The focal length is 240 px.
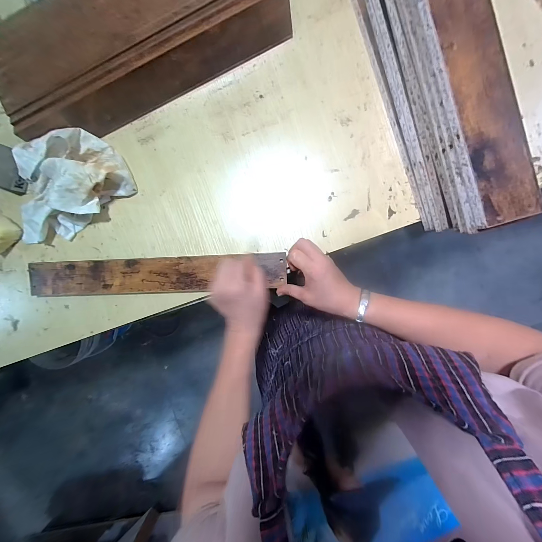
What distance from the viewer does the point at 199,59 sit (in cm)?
37.6

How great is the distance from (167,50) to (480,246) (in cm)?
171.3

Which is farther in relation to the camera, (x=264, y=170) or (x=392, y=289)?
(x=392, y=289)

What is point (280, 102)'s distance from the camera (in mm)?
405

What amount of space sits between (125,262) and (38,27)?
0.378 metres

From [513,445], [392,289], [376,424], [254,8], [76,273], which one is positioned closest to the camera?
[513,445]

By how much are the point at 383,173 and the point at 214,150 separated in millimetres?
288

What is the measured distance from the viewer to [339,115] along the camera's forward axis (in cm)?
40.0

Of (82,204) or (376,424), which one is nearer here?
(376,424)

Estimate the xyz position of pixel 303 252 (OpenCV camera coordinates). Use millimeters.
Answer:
(48, -29, 366)

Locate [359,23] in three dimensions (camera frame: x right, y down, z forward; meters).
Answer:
(0.140, -0.395, 0.385)

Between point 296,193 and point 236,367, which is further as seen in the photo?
point 296,193

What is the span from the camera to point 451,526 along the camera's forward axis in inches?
5.72

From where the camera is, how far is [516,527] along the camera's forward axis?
12.8 centimetres

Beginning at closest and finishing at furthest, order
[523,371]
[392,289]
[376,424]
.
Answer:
[376,424]
[523,371]
[392,289]

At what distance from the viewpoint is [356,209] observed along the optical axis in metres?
0.411

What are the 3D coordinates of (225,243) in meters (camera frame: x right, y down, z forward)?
(-0.080, -0.048, 0.428)

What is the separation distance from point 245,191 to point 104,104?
0.257 m

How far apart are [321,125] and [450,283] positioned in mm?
1307

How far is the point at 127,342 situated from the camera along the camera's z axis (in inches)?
53.98

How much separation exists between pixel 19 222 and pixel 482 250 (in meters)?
1.927

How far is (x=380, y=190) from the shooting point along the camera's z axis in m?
0.407

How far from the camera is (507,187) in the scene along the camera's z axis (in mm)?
264
